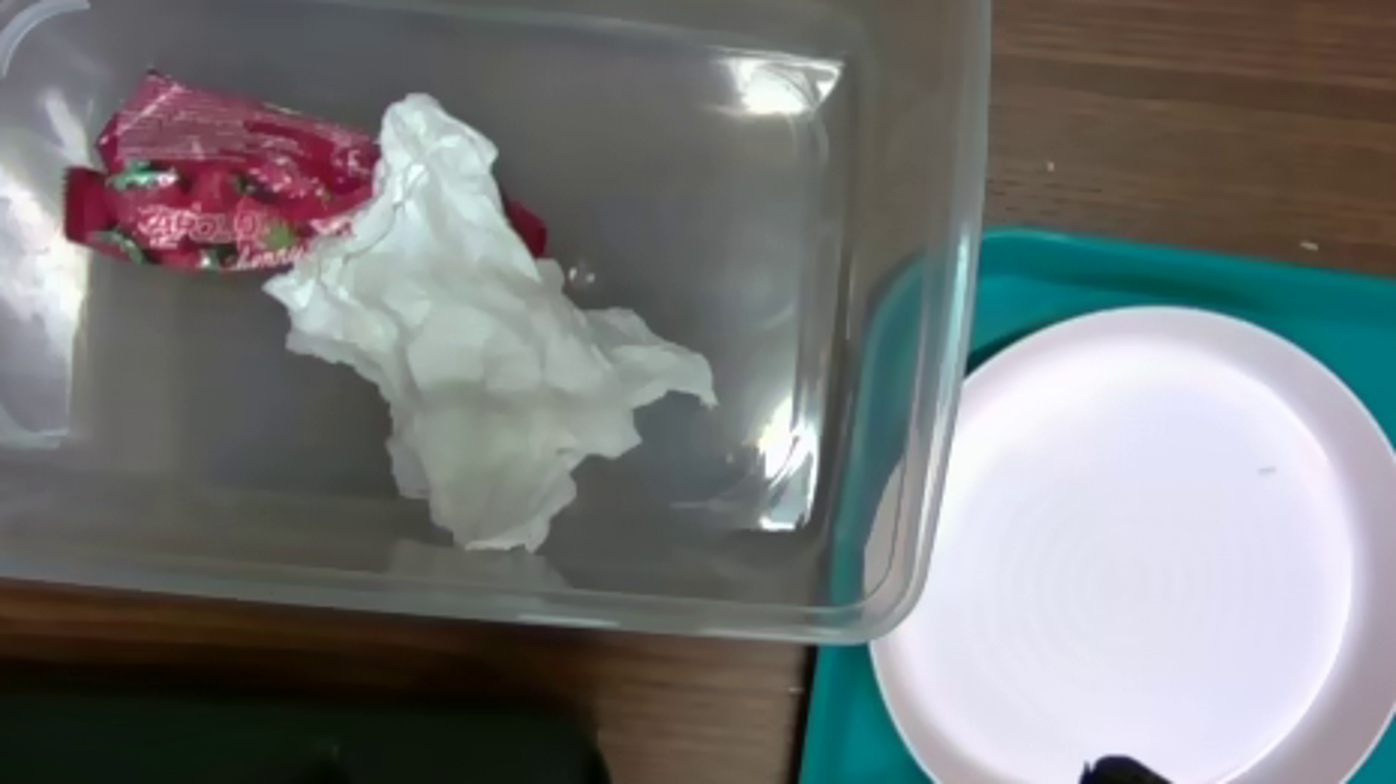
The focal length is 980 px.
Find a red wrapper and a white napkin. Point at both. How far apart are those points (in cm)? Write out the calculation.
Red wrapper: at (232, 178), depth ≈ 27.5 cm
White napkin: at (514, 376), depth ≈ 28.4 cm
Offset across the image ≈ 9.6 cm
Depth offset = 28.4 − 27.5 = 0.9 cm
Total distance = √(offset across the image² + depth offset²) = √(9.6² + 0.9²) = 9.6 cm
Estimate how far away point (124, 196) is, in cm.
26.9
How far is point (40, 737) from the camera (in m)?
0.322
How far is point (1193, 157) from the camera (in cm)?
33.2
